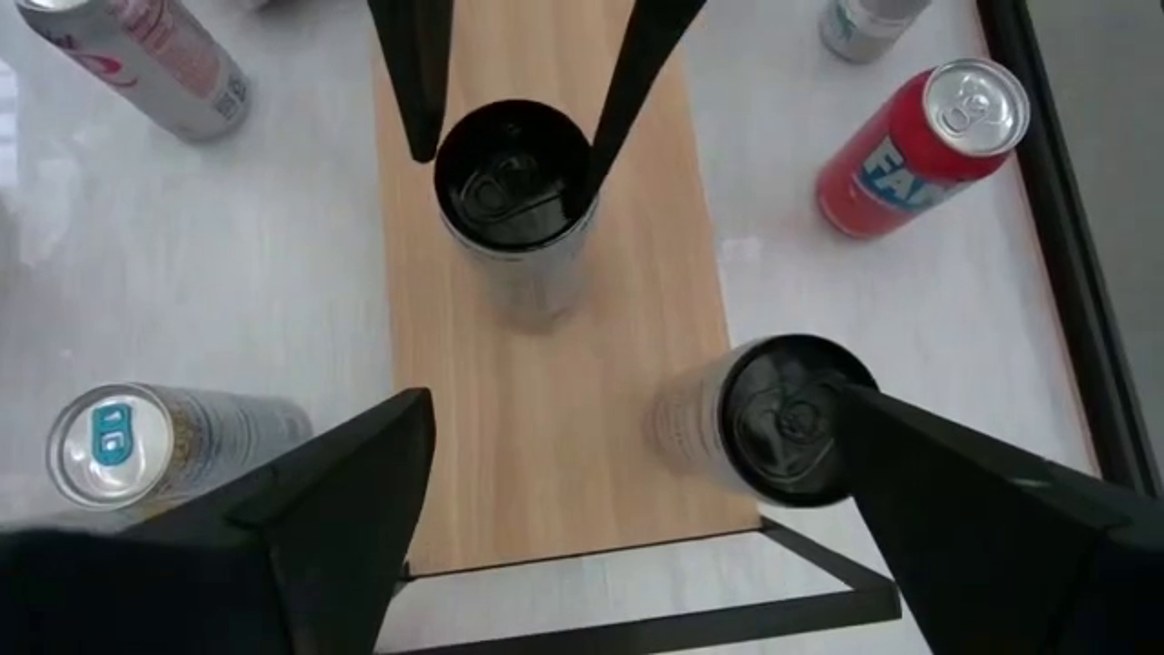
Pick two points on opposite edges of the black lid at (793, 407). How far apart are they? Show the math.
Physical span ≈ 5.2 cm
Endpoints: (771, 496), (812, 338)
Span in the image = sqrt((812 - 771)^2 + (496 - 338)^2) = 163 px
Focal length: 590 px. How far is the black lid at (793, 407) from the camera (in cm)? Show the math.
Depth = focal length * physical span / span in the image = 590 * 5.2 / 163 = 18.8 cm
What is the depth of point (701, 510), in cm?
33.0
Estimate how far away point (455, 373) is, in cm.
33.9
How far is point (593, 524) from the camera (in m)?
0.33
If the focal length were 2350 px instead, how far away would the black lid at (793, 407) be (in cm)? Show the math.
Depth = focal length * physical span / span in the image = 2350 * 5.2 / 163 = 75.0 cm
